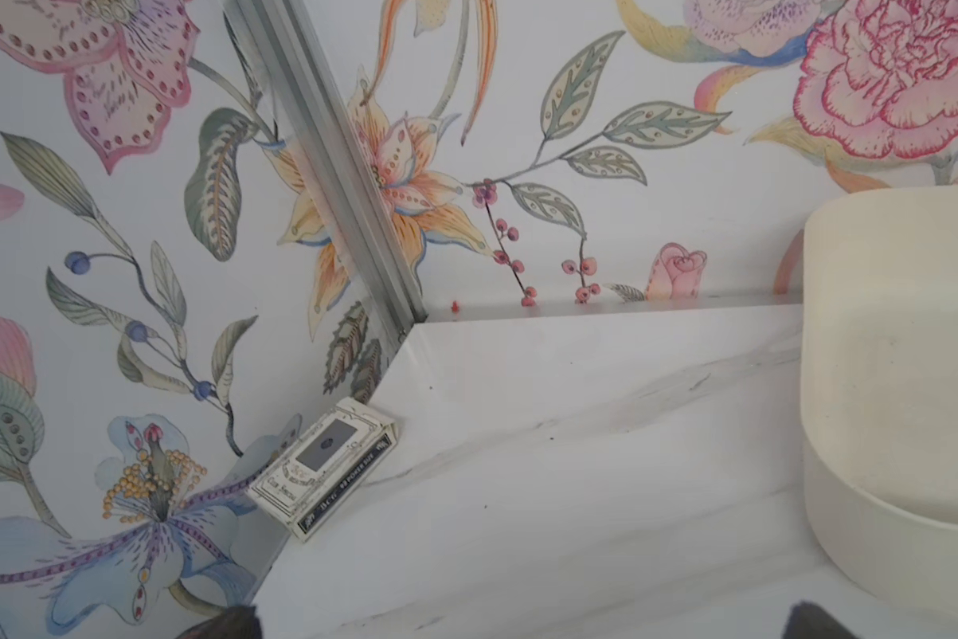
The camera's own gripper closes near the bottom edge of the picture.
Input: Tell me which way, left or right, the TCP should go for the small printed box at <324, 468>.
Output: left
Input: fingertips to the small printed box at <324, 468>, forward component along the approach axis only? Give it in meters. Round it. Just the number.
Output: 0.24
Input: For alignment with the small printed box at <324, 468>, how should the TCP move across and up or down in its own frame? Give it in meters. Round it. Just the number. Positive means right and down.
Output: [-0.14, 0.16]
